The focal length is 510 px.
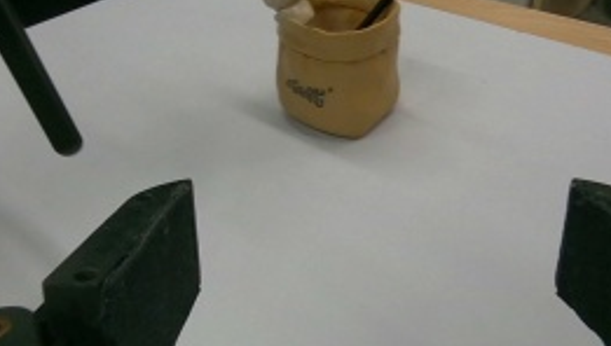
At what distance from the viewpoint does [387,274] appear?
0.253 meters

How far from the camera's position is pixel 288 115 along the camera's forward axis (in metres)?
0.367

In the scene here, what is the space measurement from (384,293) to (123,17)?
0.424 m

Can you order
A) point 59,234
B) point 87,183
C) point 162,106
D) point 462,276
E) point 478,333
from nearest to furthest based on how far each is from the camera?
point 478,333 → point 462,276 → point 59,234 → point 87,183 → point 162,106

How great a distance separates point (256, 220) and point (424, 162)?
0.110 meters

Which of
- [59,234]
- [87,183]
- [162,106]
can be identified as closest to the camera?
[59,234]

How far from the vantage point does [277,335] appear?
23.3 centimetres

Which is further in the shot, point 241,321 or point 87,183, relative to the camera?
point 87,183

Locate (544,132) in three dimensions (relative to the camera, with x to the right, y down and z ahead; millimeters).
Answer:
(157, -27, 326)

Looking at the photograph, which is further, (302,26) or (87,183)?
(87,183)

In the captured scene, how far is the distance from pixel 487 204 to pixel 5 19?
0.243 meters

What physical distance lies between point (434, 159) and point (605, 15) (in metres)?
1.805

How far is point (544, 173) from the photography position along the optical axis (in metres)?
0.296

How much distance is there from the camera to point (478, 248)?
0.849 feet

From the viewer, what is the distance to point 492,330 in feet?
0.732

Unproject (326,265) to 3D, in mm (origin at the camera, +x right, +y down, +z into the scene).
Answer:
(11, 48, 261)

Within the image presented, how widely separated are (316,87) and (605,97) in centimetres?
20.8

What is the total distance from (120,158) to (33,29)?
0.268 m

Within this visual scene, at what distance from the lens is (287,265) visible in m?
0.264

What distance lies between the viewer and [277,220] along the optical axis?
28.9 cm

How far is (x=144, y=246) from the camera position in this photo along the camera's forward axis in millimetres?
75

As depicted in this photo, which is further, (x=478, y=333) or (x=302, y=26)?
(x=302, y=26)

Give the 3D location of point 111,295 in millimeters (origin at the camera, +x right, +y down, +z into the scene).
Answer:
(-24, 16, 65)
